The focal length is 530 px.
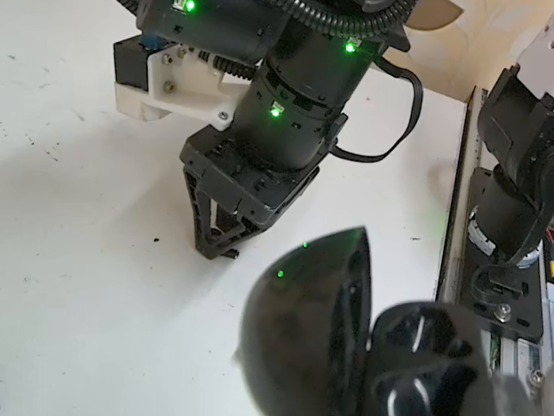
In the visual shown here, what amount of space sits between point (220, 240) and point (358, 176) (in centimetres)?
16.3

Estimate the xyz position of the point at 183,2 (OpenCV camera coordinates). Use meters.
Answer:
(-0.041, -0.090, 0.256)

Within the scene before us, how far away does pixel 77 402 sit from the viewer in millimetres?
341

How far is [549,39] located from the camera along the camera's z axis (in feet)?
1.113

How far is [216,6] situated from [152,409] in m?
0.208

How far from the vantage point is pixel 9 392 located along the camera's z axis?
34.3cm

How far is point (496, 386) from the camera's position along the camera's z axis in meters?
0.086

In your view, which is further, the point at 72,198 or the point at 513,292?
the point at 72,198

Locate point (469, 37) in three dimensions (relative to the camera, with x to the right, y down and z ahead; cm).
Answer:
(26.2, -21.7, 67.4)

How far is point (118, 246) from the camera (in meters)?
0.421

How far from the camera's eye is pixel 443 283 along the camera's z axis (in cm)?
42.9

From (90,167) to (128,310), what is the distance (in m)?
0.139

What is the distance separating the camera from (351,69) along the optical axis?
0.291m

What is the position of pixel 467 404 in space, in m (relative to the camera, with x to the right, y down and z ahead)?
(0.028, 0.027, 0.079)

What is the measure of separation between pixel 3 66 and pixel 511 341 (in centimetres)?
50.5

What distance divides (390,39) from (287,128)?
78 millimetres

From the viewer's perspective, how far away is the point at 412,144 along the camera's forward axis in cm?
56.6

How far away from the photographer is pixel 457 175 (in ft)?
1.777

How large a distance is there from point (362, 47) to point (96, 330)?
8.83 inches
